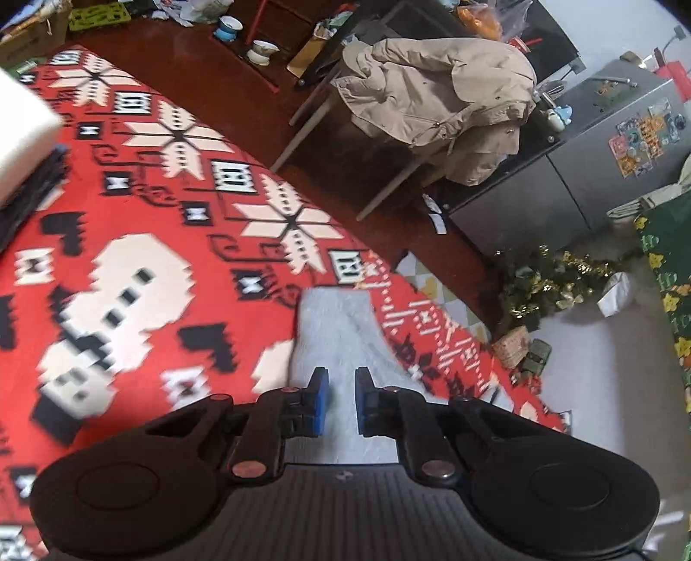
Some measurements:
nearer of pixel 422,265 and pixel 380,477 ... pixel 380,477
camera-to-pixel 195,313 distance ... 7.5 inches
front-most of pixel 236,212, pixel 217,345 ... pixel 217,345
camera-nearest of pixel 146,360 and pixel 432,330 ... pixel 146,360
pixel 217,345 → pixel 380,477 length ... 6.3 inches
